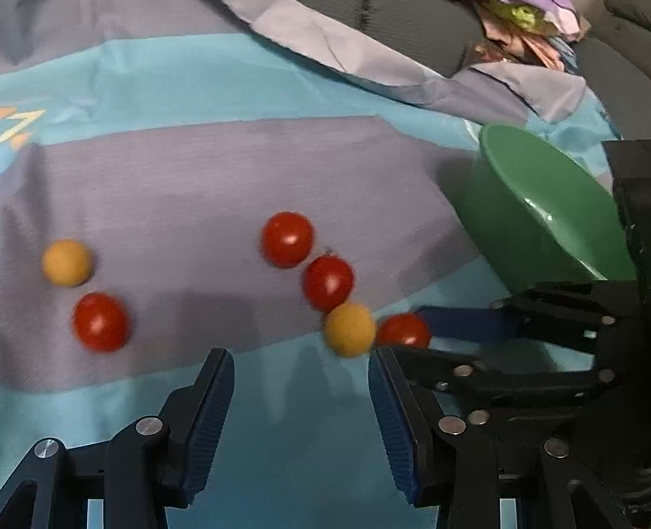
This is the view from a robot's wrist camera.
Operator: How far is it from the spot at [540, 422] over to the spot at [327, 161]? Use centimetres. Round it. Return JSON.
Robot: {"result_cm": 22}
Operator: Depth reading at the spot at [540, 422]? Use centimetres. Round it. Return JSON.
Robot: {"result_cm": 10}
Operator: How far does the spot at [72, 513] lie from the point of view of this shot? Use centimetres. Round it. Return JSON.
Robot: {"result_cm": 5}
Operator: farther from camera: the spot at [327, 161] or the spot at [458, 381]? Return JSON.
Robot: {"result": "spot at [327, 161]"}
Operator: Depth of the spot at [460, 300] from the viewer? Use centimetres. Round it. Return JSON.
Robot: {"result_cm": 21}
